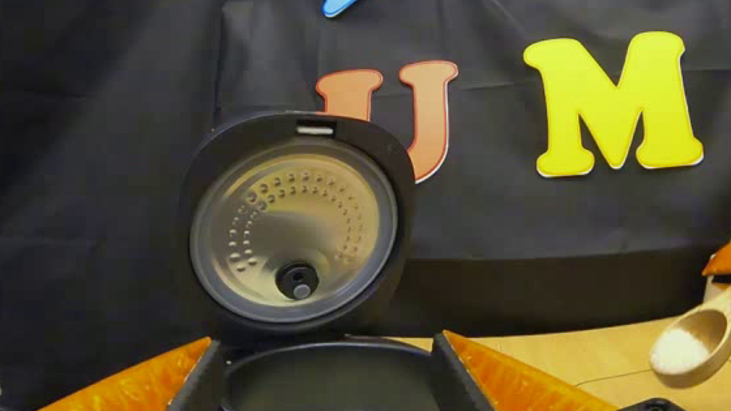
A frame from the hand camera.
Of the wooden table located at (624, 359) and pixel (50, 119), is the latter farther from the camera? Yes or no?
yes
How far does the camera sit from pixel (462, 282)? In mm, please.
759mm
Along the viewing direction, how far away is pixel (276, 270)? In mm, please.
372mm
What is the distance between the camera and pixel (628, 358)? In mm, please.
539mm
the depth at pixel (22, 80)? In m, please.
0.592m
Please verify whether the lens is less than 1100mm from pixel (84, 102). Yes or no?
yes
